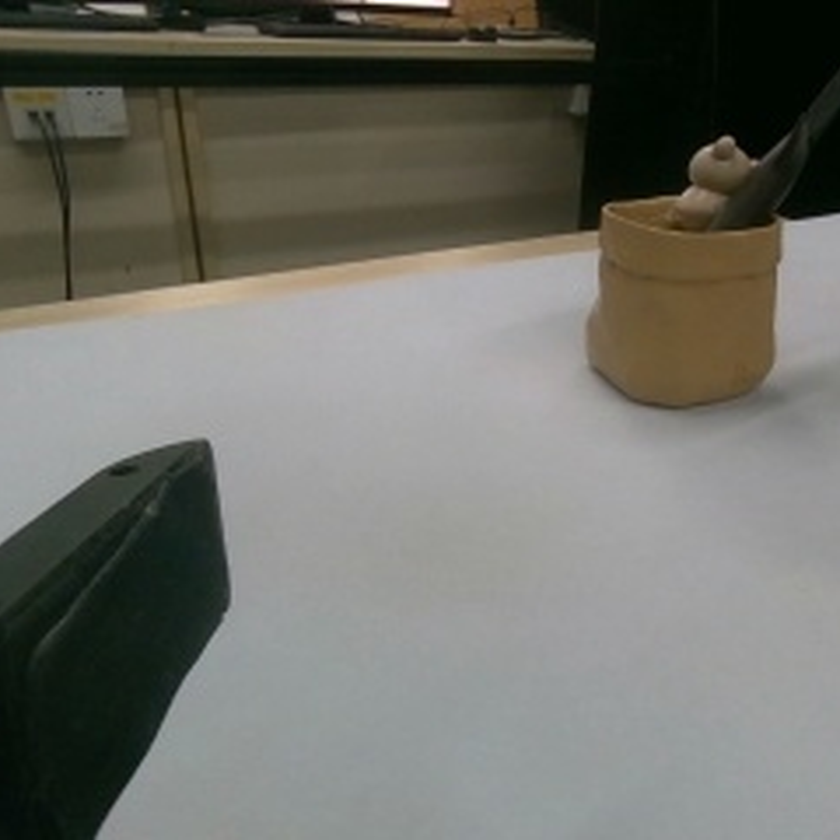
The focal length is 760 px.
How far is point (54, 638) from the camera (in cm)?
6.0
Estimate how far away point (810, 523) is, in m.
0.26
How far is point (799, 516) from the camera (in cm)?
26.7
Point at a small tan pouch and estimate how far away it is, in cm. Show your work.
Position in the image: (687, 285)
Edges: (676, 405), (688, 231)
Span in the image = sqrt((688 - 676)^2 + (405 - 231)^2) = 174 px
True span: about 7.4 cm
Distance = focal length * true span / span in the image = 760 * 7.4 / 174 = 32.3 cm
